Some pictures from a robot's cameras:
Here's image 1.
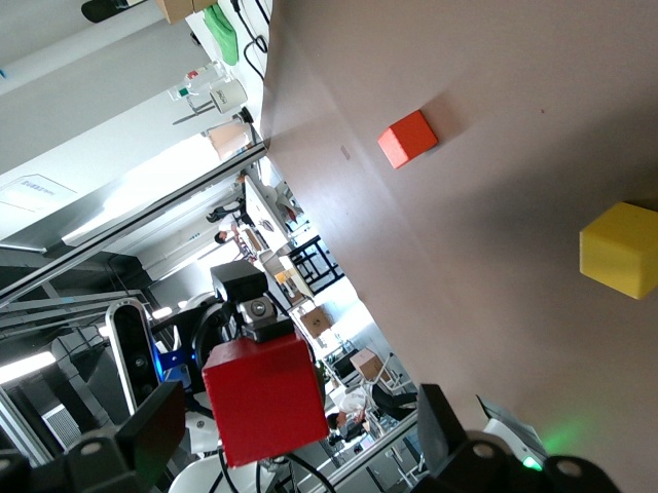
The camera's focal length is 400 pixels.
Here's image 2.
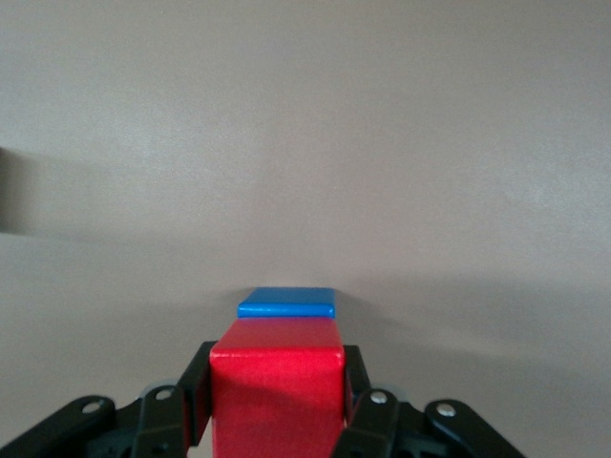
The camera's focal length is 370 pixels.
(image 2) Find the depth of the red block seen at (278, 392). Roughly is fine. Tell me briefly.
Somewhere near 135 mm.
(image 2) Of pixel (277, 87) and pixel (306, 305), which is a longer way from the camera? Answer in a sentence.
The farther one is pixel (277, 87).
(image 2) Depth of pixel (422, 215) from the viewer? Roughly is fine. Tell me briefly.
About 228 mm from the camera.
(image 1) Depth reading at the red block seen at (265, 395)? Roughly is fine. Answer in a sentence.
It's about 255 mm away.
